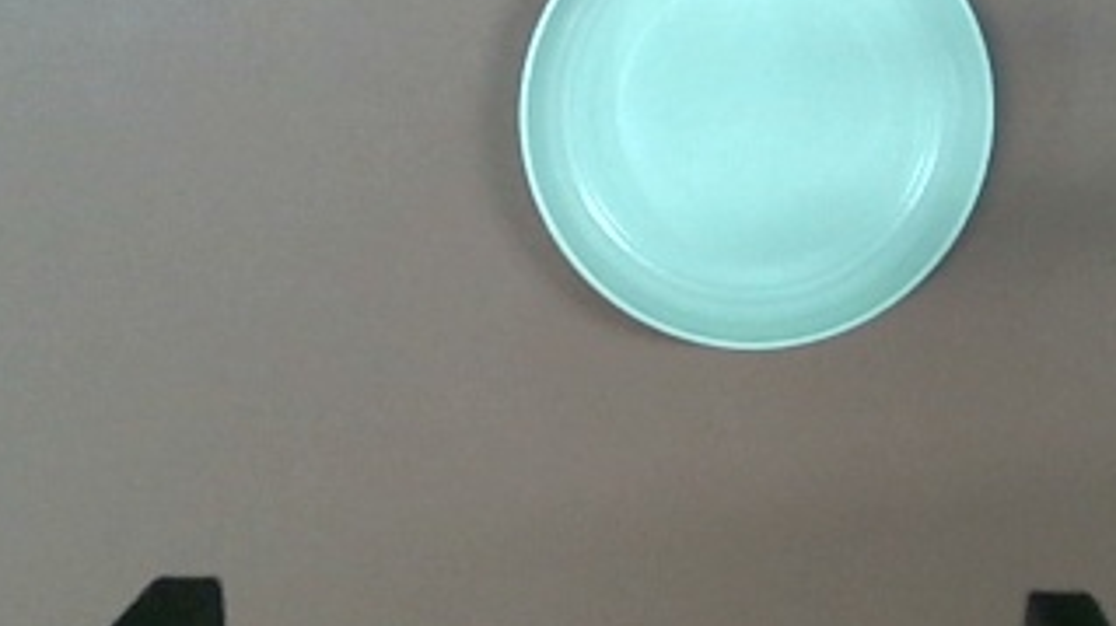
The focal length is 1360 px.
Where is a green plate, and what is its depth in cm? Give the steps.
Pixel: (757, 89)
Endpoints: (523, 113), (991, 113)
Size in pixels = 991 - 523 = 468 px
Real size ≈ 17.9 cm
Distance = focal length · real size / size in pixels = 1360 · 17.9 / 468 = 52.0 cm
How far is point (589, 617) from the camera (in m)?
0.564
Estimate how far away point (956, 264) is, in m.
0.542
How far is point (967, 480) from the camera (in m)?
0.556
